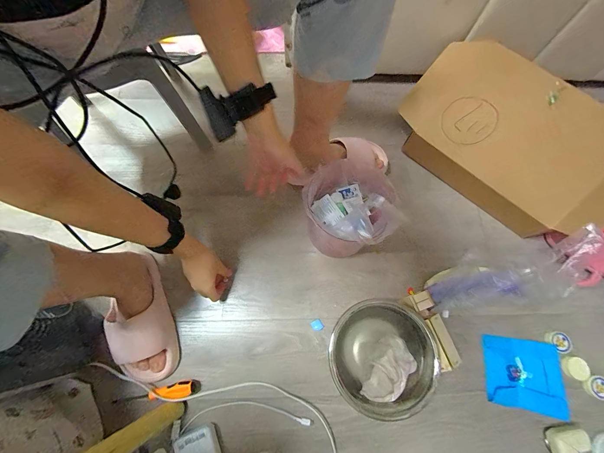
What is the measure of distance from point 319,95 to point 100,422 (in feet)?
2.533

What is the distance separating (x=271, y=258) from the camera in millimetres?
627

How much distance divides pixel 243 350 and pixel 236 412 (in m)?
0.110

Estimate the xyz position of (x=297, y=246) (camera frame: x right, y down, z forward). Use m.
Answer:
(-0.011, 0.046, 0.633)

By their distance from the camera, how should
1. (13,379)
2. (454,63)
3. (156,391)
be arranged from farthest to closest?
(454,63) → (156,391) → (13,379)

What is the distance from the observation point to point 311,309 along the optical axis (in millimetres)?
589

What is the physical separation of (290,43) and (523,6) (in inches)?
29.33

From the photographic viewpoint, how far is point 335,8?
1.085 feet

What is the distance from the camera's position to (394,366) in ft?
1.673

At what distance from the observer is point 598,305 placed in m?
0.641

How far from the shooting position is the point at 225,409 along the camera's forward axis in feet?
1.722

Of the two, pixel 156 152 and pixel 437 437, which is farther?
pixel 156 152

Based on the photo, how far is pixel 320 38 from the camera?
35.9 cm

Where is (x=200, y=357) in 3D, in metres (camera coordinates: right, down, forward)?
(-0.204, 0.264, 0.545)

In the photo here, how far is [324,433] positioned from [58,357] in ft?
1.630

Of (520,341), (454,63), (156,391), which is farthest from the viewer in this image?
(454,63)

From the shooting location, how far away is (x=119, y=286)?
50.7cm

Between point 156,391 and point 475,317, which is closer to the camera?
point 156,391

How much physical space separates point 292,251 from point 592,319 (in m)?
0.738

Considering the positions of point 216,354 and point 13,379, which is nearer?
point 13,379

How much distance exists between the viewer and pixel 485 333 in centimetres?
58.6

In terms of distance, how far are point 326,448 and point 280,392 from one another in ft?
0.420

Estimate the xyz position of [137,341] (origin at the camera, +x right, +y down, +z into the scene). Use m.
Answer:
(-0.303, 0.212, 0.499)
